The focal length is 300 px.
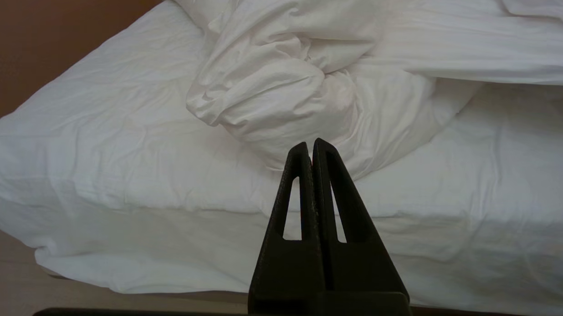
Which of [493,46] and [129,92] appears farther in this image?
[129,92]

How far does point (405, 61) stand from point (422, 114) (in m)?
0.090

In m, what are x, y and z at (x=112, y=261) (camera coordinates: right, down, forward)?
(-0.352, 0.215, 0.617)

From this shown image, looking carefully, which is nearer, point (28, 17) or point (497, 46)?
point (497, 46)

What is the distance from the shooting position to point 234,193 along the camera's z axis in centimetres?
46.0

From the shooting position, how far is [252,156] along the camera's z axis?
19.11 inches

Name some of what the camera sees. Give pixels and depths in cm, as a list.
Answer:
- bed (106, 178): 49.7 cm
- duvet (284, 91): 35.8 cm

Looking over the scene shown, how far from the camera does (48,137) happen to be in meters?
0.558

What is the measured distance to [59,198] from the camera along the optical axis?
521 mm

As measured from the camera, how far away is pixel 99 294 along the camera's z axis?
91.1 centimetres

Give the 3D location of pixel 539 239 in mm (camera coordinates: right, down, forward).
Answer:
(363, 115, 411)

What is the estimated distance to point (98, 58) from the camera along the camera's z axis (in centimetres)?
81.0

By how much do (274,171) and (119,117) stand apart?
13.59 inches

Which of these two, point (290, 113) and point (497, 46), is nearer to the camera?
point (290, 113)

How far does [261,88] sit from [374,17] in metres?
0.235

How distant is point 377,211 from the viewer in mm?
434

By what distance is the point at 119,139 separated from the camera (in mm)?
541

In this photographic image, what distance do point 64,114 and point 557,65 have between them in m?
0.860
